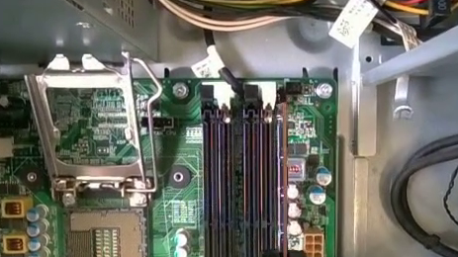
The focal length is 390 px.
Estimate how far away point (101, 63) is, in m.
0.17
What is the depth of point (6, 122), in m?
0.20
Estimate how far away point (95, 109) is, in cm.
19.6
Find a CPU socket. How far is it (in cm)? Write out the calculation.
Location: (103, 245)
Endpoints: (66, 249), (145, 248)
Span in the image = √((145 − 66)² + (249 − 248)²) = 79 px
Actual span ≈ 4.1 cm
Distance = focal length × actual span / span in the image = 390 × 4.1 / 79 = 20.2 cm
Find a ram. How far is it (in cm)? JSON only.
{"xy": [282, 180], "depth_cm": 19.3}
